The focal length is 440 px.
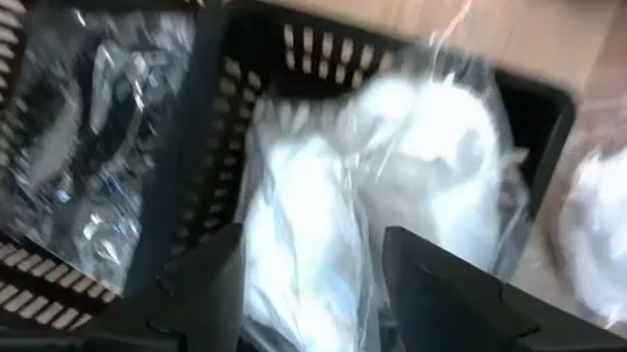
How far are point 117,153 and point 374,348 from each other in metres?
0.106

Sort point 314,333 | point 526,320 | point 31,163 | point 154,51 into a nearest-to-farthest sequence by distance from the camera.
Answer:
point 526,320
point 314,333
point 154,51
point 31,163

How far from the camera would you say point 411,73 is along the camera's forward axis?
0.133 m

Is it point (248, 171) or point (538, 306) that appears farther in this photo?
point (248, 171)

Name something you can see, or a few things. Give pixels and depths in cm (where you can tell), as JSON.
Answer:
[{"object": "black mesh tray", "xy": [542, 106]}, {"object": "white crinkly packet", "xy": [307, 246], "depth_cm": 12.5}]

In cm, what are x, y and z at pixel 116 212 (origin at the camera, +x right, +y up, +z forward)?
(-6.9, -1.3, 14.7)

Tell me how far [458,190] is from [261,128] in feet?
0.227

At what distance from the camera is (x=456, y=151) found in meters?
0.126

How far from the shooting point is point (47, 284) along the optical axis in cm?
16.2

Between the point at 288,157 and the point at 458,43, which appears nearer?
the point at 288,157

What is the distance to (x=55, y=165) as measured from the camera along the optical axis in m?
0.161

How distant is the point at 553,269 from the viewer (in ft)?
0.608

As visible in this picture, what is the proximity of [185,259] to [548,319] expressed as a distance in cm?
6.1

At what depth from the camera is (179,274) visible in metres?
0.075

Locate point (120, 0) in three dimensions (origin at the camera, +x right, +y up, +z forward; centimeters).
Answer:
(-8.2, 7.4, 17.7)

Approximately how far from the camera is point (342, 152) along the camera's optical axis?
0.134 meters

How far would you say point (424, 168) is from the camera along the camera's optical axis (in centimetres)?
12.5

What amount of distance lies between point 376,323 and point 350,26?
0.289 feet
